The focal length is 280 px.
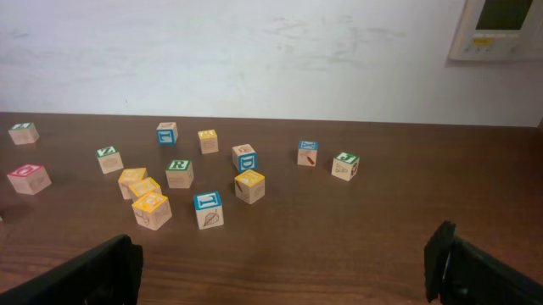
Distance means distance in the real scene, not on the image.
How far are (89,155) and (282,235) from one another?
1.242 ft

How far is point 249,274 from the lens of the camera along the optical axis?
0.278m

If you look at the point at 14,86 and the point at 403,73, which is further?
the point at 14,86

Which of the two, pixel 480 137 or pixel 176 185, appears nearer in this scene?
pixel 176 185

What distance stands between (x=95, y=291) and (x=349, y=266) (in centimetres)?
26.6

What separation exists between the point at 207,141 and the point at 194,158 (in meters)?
0.036

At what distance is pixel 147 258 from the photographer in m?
0.293

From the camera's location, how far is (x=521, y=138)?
0.551 metres

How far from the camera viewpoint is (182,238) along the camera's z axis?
31.8 cm

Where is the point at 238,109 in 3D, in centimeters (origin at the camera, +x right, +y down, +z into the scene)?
(-6.8, -9.5, 62.1)

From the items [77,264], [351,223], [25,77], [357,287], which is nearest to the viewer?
[77,264]

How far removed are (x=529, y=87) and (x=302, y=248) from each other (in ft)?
1.987

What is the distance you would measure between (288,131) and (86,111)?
478 millimetres

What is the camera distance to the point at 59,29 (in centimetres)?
55.0

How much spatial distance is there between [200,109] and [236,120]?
87mm

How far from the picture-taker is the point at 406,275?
27.7cm

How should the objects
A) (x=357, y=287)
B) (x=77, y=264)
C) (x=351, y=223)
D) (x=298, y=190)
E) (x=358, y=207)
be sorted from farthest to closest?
(x=298, y=190) → (x=358, y=207) → (x=351, y=223) → (x=357, y=287) → (x=77, y=264)

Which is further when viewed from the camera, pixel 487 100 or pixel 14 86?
pixel 14 86

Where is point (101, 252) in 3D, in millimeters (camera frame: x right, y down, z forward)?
(-46, 28, 75)

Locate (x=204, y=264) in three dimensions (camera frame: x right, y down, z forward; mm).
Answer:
(-68, 119, 287)

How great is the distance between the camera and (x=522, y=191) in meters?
0.400

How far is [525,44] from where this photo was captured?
506 millimetres

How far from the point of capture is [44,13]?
53.5cm
